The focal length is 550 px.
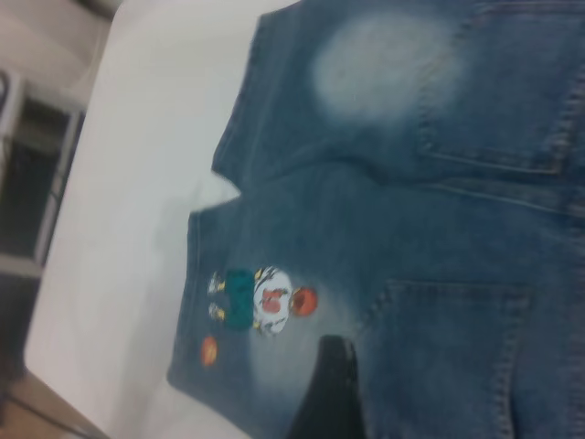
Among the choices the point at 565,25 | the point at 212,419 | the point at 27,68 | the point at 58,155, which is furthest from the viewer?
the point at 58,155

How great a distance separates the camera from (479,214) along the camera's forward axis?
14.69 inches

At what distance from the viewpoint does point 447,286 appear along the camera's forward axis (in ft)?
1.23

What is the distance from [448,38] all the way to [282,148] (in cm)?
17.4

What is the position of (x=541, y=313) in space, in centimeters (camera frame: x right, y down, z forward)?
(15.2, 5.3, 33.7)

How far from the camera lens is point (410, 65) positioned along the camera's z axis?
448mm

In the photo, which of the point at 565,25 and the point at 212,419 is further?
the point at 212,419

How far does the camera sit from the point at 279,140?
531 mm

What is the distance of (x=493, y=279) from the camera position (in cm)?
36.1

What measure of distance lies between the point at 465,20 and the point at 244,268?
0.29 meters

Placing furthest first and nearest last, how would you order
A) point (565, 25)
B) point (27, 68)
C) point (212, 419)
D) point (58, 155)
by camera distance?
point (58, 155)
point (27, 68)
point (212, 419)
point (565, 25)

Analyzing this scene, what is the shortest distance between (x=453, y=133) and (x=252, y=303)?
9.42 inches

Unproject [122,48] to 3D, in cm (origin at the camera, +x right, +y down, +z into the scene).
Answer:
(-25.3, -26.9, 85.6)

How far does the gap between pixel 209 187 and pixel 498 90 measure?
1.135 ft

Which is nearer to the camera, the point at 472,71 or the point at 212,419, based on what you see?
the point at 472,71

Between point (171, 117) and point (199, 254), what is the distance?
212mm

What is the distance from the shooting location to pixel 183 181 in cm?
67.2

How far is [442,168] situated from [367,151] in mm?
72

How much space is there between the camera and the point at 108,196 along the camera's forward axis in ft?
2.59

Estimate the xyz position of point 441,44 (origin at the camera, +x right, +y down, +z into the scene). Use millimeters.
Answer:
(118, -140, 433)

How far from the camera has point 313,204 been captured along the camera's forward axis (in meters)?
0.48

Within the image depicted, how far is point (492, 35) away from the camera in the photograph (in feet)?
1.33
